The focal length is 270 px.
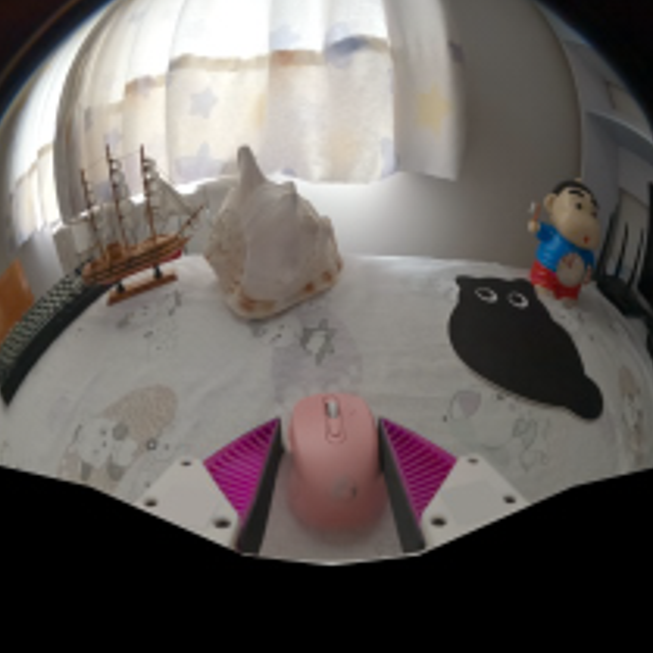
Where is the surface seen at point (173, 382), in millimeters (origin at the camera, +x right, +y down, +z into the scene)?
(-149, 56, 233)

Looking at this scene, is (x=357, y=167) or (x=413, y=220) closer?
(x=357, y=167)

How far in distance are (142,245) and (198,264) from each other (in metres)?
0.115

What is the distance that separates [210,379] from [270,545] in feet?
0.526

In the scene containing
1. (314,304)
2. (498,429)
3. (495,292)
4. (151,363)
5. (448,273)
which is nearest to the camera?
(498,429)

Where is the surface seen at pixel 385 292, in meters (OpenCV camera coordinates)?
(0.080, -0.046, 0.361)

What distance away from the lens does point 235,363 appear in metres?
0.258

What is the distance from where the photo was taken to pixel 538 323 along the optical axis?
303mm

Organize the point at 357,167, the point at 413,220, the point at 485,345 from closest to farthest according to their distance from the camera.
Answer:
the point at 485,345
the point at 357,167
the point at 413,220

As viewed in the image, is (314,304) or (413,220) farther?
(413,220)

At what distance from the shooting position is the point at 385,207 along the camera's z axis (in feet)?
2.016

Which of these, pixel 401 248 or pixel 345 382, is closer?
pixel 345 382

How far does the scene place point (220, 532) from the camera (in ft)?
0.189

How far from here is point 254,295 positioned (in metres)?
0.306

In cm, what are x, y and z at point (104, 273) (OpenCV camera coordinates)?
(-32.8, -7.4, 29.4)

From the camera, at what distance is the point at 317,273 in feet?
1.160

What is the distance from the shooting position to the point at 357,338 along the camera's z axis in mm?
288

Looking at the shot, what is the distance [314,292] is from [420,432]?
8.45 inches

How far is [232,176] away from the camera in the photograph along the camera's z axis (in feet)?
1.784

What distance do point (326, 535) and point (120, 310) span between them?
39.2 cm

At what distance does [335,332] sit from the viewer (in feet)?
0.973

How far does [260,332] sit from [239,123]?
53.5cm

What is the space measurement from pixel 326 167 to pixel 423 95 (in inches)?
11.32
